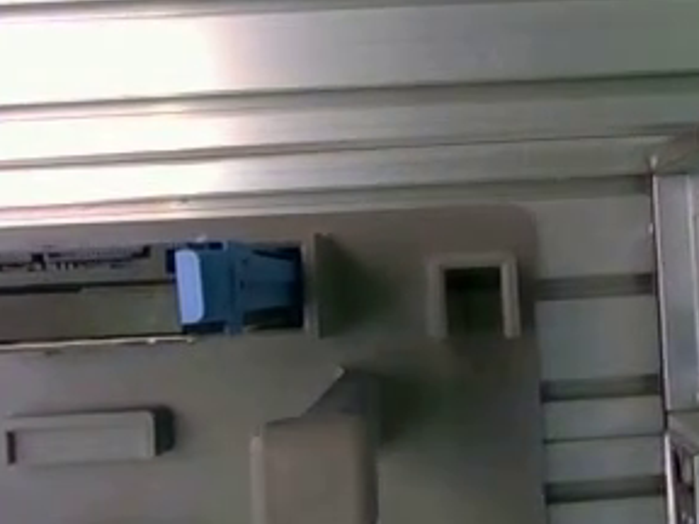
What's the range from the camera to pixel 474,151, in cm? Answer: Maybe 37.4 centimeters.
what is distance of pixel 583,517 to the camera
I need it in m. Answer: Roughly 0.368 meters.
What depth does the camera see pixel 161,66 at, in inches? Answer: The depth is 15.2 inches.
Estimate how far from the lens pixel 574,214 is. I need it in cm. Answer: The depth is 37.0 centimeters.
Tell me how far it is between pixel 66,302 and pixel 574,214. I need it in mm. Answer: Looks like 209 millimeters.
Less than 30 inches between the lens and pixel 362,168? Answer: Yes.
